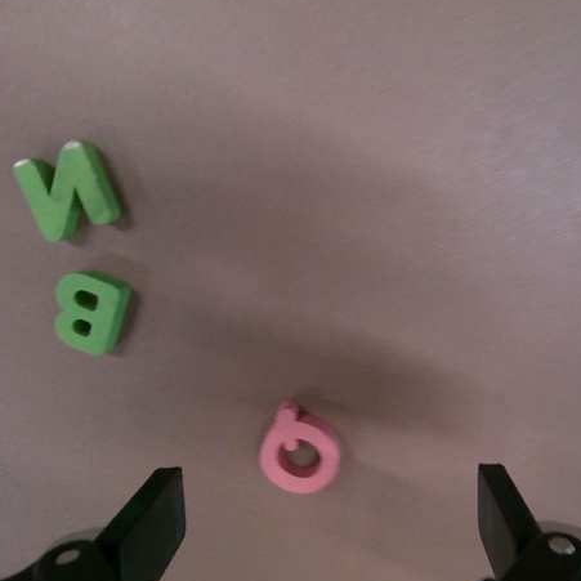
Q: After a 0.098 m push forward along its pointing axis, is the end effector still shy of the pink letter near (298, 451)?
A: no
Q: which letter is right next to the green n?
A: the green b
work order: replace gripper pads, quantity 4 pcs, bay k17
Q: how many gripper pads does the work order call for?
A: 4 pcs
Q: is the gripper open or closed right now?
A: open
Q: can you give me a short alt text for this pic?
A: three foam-like letters in front of a robot gripper
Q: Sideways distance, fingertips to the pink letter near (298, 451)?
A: 0.016 m to the left
